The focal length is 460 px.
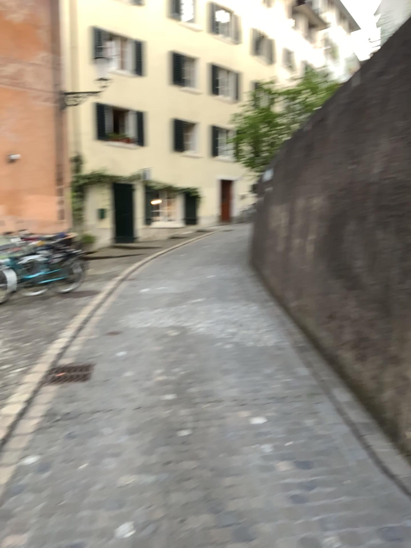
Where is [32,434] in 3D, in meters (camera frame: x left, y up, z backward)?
(1.17, -1.09, -3.09)

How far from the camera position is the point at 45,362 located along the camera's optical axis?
15.0 ft

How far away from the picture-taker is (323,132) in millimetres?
4914

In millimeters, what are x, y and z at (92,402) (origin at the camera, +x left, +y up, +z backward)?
(892, -1014, -3592)

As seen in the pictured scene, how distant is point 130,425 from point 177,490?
826 millimetres

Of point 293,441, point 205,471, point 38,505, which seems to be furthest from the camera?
point 293,441

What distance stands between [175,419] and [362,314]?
1566 mm

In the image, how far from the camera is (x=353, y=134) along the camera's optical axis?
3898mm

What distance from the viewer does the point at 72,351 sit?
4.88 metres

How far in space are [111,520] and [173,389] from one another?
1610 mm

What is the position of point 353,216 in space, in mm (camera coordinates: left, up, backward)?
(-1192, 456, -3740)

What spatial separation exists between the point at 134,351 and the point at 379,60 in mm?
3465

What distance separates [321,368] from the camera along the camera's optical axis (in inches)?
162

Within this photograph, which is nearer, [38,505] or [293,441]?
[38,505]

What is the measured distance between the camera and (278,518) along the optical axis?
7.32ft

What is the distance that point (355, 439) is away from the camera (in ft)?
9.59

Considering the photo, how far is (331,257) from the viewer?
4.23 metres

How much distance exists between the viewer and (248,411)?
3391mm

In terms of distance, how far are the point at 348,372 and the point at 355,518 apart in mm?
1441

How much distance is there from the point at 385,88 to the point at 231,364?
105 inches

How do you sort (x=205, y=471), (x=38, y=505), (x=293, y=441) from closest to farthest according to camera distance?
(x=38, y=505) < (x=205, y=471) < (x=293, y=441)
